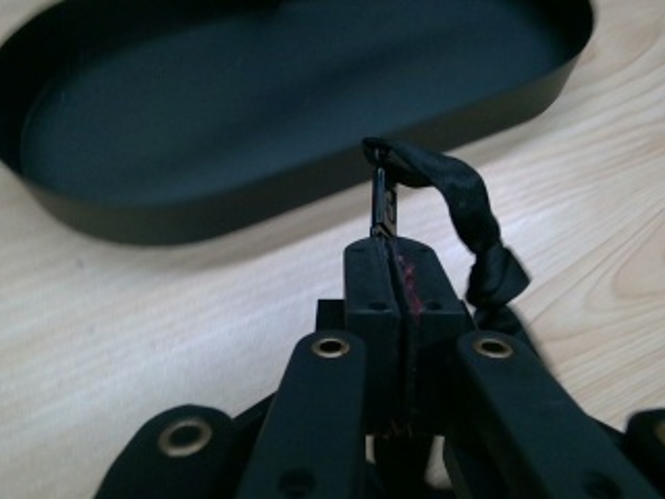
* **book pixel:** Not visible
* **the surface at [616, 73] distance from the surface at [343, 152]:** 177mm
